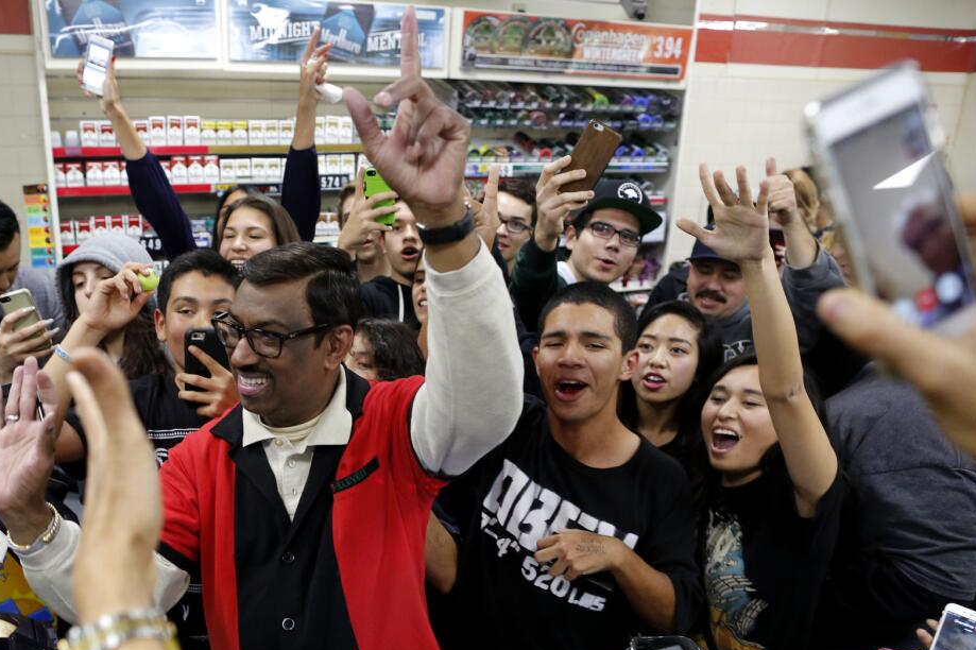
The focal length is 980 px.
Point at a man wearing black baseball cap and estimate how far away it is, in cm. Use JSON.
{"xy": [794, 278], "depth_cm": 186.0}
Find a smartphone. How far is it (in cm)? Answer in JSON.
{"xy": [896, 198], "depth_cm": 59.2}
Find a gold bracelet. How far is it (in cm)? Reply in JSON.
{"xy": [110, 640], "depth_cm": 52.6}
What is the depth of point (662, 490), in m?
1.399
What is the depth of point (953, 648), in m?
1.024
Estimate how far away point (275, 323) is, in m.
1.198
